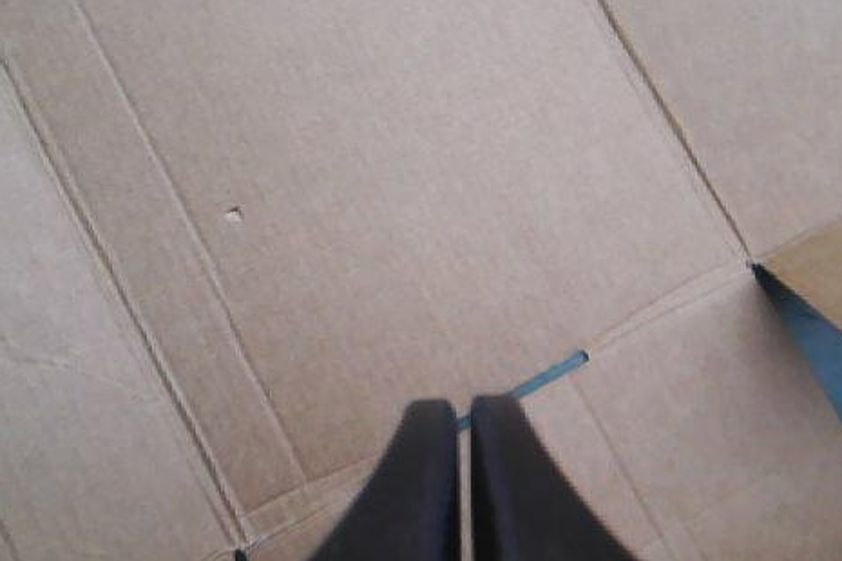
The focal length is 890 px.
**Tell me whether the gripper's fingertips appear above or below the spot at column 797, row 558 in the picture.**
above

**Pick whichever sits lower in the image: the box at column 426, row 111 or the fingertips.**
the fingertips

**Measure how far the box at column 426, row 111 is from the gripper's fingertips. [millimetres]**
180

